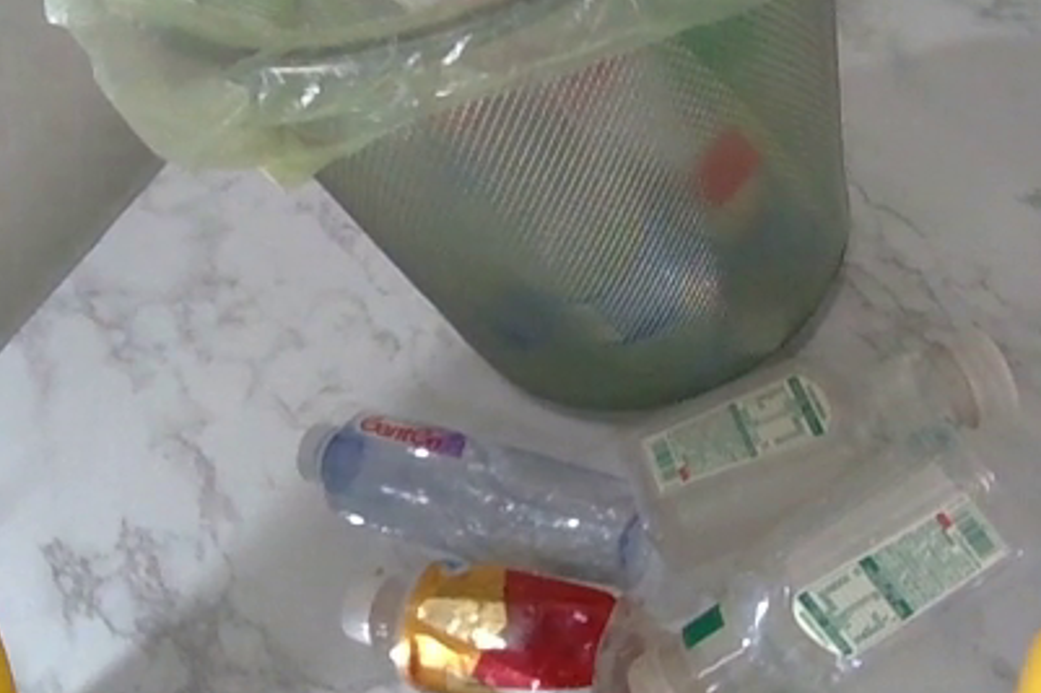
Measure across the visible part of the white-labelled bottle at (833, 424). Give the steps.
True size ≈ 16.0 cm
Endpoints: (642, 508), (1001, 351)
Size in pixels = √((1001 − 642)² + (508 − 351)²) = 392 px
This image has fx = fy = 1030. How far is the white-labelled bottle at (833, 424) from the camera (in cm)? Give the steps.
Distance = focal length × true size / size in pixels = 1030 × 16.0 / 392 = 42.0 cm
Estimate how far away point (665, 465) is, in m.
0.43
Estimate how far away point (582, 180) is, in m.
0.34
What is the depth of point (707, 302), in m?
0.42
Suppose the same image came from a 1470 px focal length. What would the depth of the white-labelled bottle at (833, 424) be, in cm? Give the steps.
Distance = focal length × true size / size in pixels = 1470 × 16.0 / 392 = 60.0 cm
